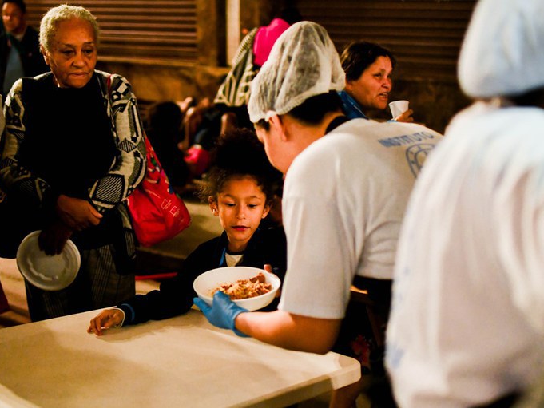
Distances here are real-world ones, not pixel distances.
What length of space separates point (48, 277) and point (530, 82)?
244cm

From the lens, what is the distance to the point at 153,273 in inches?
216

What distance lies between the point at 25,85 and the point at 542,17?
2.48 metres

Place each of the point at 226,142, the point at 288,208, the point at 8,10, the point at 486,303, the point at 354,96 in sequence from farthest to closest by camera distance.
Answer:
1. the point at 8,10
2. the point at 354,96
3. the point at 226,142
4. the point at 288,208
5. the point at 486,303

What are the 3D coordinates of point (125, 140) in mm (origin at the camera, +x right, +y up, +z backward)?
(-651, 285, -3009)

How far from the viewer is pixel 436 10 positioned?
5832 millimetres

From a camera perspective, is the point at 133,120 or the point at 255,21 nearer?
the point at 133,120

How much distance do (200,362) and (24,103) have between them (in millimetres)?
1540

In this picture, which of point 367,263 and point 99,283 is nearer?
point 367,263

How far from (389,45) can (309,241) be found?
4.85 metres

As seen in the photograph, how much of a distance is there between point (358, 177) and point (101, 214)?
1.65 meters

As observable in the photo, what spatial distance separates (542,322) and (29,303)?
2.71 meters

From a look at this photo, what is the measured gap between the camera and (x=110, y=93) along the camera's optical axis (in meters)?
3.02

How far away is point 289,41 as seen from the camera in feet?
6.17

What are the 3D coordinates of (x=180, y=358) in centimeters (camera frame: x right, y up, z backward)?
(-29, -49, -215)

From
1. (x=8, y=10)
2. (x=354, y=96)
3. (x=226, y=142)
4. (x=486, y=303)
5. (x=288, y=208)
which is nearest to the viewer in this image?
(x=486, y=303)

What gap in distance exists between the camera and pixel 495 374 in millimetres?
1111

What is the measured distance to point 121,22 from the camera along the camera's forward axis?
312 inches

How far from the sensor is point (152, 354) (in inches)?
85.9

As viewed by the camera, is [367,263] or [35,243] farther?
[35,243]

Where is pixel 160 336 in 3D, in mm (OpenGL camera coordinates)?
(-385, -457, -2329)

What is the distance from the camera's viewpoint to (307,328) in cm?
165

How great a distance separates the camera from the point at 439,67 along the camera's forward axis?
5.91 meters
